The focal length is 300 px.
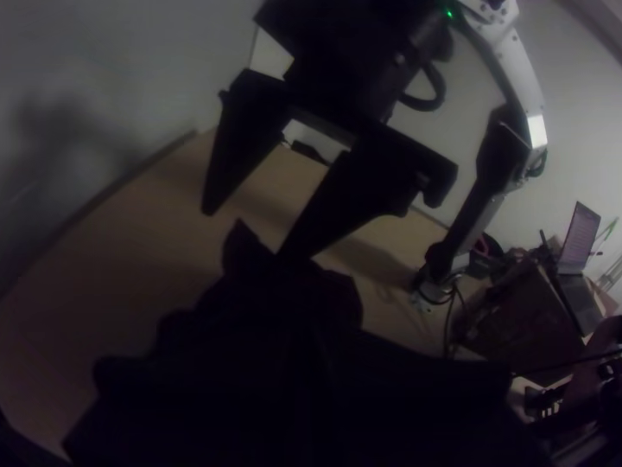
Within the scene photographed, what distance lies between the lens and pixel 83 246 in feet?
1.452

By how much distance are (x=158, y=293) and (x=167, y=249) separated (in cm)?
9.5

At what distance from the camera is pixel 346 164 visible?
0.490 feet

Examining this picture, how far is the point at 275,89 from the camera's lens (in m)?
0.173

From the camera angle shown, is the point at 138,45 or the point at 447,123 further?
the point at 447,123

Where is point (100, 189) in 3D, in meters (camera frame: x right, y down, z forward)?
(-0.526, -0.113, 0.608)

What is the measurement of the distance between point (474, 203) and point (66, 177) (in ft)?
2.635

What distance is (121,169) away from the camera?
0.657 meters

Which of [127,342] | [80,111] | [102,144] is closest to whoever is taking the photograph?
[127,342]

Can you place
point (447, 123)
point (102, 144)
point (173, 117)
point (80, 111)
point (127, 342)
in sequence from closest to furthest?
point (127, 342)
point (80, 111)
point (102, 144)
point (173, 117)
point (447, 123)

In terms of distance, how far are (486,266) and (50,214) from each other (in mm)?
2348

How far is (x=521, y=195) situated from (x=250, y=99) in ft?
7.001

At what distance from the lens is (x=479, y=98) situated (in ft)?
3.773

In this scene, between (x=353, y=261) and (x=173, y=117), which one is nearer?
(x=353, y=261)

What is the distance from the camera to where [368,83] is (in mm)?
144

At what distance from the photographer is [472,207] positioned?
433 mm

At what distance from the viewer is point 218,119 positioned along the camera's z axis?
3.305 ft

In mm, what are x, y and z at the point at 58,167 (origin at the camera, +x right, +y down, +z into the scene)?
(-529, -143, 448)

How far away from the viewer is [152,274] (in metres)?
0.459

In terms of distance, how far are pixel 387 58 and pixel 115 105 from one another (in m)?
0.657

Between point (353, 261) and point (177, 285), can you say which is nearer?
point (177, 285)

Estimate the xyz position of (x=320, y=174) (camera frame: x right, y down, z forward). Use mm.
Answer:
(25, -161, 800)

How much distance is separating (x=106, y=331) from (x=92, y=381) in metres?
0.087
